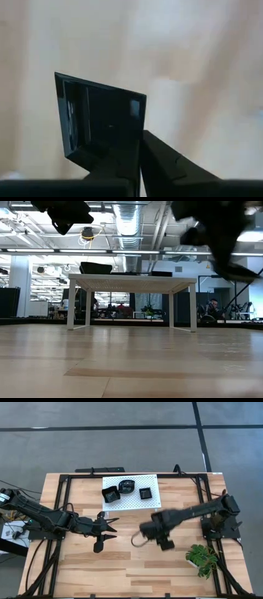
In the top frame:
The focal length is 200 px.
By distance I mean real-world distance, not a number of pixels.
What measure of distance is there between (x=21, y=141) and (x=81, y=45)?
5.39 inches

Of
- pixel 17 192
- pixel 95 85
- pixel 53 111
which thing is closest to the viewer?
pixel 17 192

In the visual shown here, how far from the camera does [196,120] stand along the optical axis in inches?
9.16

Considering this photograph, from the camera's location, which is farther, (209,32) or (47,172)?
(47,172)

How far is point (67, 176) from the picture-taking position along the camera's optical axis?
0.826ft

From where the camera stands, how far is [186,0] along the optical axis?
7.46 inches

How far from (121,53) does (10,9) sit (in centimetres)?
11.1

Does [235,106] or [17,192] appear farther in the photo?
[235,106]

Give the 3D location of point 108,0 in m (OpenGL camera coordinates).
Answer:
(-0.021, 0.090, -0.186)

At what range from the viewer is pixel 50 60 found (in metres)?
0.201

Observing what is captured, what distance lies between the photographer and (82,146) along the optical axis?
0.401ft

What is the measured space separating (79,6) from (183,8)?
9.6 cm

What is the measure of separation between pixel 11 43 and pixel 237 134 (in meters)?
0.265

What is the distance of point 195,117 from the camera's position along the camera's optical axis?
0.231 meters

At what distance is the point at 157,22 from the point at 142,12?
1.7 centimetres

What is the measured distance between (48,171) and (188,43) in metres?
0.222

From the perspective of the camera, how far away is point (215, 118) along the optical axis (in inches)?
9.18

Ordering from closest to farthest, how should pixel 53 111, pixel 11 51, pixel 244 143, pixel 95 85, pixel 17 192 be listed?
pixel 17 192 → pixel 95 85 → pixel 11 51 → pixel 53 111 → pixel 244 143

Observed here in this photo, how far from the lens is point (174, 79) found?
8.46 inches

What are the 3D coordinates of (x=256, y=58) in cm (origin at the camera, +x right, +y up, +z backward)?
(12.7, 4.1, -21.2)

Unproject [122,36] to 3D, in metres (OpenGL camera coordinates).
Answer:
(-0.009, 0.060, -0.197)

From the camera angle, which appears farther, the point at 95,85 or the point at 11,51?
the point at 11,51

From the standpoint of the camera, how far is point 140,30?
0.196m
